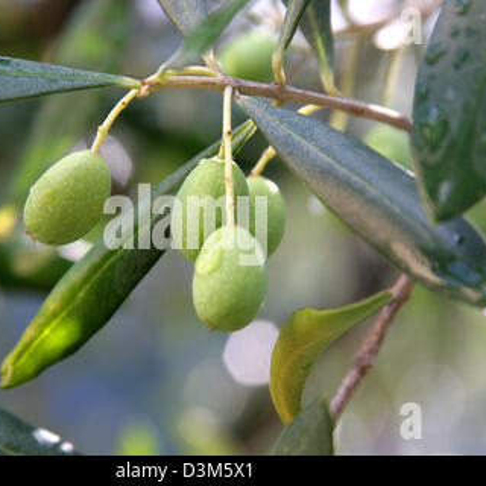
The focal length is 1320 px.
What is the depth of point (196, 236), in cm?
25.3
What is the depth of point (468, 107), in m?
0.234
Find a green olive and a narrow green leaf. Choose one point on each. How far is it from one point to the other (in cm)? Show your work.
Green olive: at (230, 280), depth ≈ 23.9 cm
Narrow green leaf: at (381, 207), depth ≈ 24.6 cm
Offset in the image plane ≈ 3.2 cm
Depth offset = 24.6 - 23.9 = 0.7 cm
Total distance = sqrt(offset in the image plane^2 + depth offset^2) = sqrt(3.2^2 + 0.7^2) = 3.3 cm
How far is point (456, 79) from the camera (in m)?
0.237
